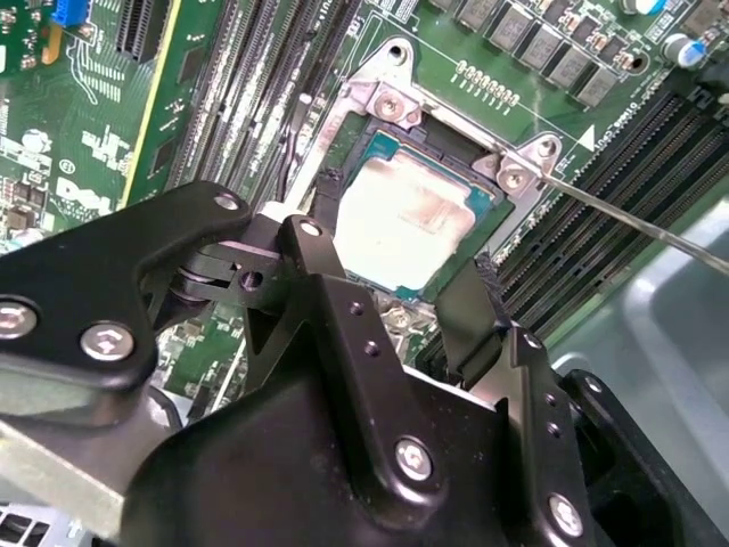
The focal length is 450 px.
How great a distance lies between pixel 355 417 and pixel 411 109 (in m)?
0.10

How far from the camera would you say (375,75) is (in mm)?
133

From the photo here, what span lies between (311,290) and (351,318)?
0.037 feet

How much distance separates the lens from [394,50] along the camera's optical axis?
0.429 feet

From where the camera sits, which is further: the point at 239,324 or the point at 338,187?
the point at 239,324

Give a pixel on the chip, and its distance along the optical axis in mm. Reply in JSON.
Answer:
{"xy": [404, 218], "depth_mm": 153}

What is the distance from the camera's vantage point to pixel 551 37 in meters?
0.12

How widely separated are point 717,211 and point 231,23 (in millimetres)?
168

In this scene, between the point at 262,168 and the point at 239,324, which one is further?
the point at 239,324

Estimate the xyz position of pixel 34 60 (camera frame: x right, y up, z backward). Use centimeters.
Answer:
(-8.9, 5.7, -12.2)

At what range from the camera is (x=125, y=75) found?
0.454 ft

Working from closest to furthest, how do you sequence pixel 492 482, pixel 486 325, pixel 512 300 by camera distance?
1. pixel 492 482
2. pixel 486 325
3. pixel 512 300

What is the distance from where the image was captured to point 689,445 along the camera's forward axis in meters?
0.13

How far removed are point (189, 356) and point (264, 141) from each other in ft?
0.38

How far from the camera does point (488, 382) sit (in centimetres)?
10.8

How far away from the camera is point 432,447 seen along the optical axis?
2.57 inches

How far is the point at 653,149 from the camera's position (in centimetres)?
14.1

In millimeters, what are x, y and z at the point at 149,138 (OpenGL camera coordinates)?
(-57, 35, -120)
